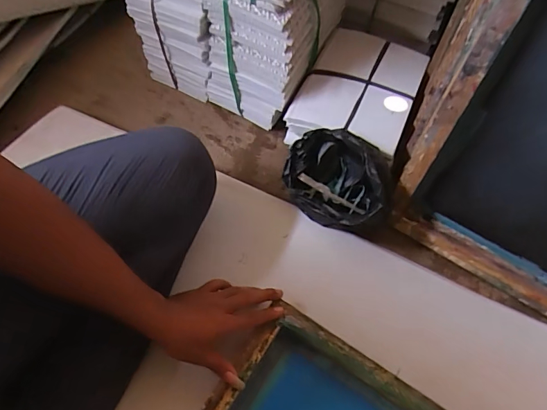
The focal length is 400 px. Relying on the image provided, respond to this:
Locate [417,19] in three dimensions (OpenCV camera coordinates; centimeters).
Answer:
(29.4, -37.8, 80.7)

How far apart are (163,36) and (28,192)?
446 mm

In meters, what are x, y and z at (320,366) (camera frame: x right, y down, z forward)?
(0.066, 0.225, 0.551)

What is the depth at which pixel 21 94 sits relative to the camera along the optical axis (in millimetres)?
801

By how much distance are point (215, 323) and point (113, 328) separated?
12.5 centimetres

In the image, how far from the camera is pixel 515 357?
54.5 cm

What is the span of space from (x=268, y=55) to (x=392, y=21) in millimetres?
335

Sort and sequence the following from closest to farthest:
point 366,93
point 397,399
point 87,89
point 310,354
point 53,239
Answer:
point 53,239
point 397,399
point 310,354
point 366,93
point 87,89

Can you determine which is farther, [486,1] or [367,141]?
[367,141]

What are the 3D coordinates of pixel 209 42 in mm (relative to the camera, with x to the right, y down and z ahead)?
(-111, -279, 681)

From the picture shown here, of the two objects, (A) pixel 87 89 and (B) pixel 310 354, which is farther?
(A) pixel 87 89

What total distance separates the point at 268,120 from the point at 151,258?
38.3 centimetres

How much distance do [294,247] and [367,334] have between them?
0.174 meters

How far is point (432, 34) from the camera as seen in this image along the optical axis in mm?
816

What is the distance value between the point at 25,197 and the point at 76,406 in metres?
0.263

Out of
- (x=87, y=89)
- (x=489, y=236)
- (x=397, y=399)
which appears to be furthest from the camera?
(x=87, y=89)

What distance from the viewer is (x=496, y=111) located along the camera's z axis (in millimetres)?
561

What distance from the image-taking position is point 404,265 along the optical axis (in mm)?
628

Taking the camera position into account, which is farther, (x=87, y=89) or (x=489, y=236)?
(x=87, y=89)

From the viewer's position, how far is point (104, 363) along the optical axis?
0.481 metres

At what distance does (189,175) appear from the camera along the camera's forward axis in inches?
20.03

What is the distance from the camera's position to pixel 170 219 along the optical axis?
0.493 metres

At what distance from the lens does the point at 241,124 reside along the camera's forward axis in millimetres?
801
